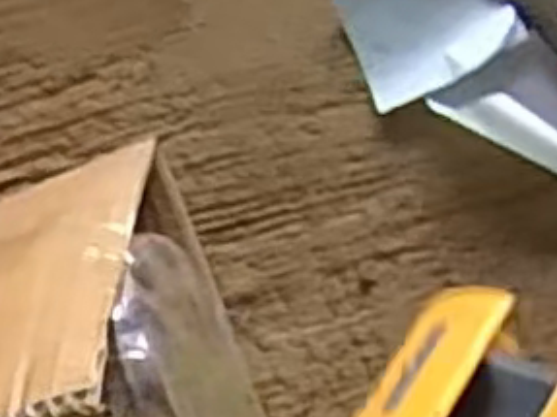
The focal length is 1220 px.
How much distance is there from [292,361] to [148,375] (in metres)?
0.131

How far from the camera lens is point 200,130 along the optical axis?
23.12 inches

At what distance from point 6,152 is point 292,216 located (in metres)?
0.144

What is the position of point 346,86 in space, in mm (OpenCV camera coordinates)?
(32, -57, 570)

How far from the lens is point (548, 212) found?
552mm

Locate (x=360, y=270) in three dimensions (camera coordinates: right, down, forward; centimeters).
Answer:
(3.8, 2.9, 56.6)

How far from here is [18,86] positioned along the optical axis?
1.987 feet

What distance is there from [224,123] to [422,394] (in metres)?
0.247

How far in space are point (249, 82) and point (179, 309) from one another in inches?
5.29

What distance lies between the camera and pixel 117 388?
45.2cm

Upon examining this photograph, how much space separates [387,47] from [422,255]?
0.098 meters

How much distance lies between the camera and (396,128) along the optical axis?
0.563m

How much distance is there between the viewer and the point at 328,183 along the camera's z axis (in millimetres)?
571

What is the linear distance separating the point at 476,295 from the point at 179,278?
0.168 metres

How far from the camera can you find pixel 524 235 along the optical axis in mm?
554

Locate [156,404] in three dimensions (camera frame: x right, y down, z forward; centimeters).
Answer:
(-4.4, 7.1, 45.6)

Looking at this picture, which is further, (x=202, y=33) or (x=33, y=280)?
(x=202, y=33)

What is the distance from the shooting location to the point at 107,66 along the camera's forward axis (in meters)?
0.597

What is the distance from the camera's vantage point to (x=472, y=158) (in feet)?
1.829
